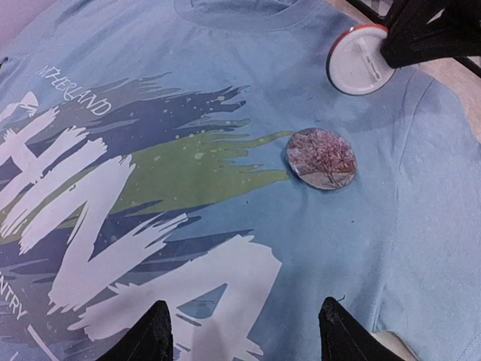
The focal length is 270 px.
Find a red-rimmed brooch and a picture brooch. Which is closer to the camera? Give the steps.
Red-rimmed brooch: pixel (354, 60), depth ≈ 11.6 cm
Picture brooch: pixel (321, 158), depth ≈ 15.1 cm
Comparison: 11.6 < 15.1
Closer to the camera: red-rimmed brooch
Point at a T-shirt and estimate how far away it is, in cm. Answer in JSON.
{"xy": [421, 226], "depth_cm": 13.3}
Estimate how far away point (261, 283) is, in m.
0.128
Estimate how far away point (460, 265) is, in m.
0.120
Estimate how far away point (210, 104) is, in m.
0.178
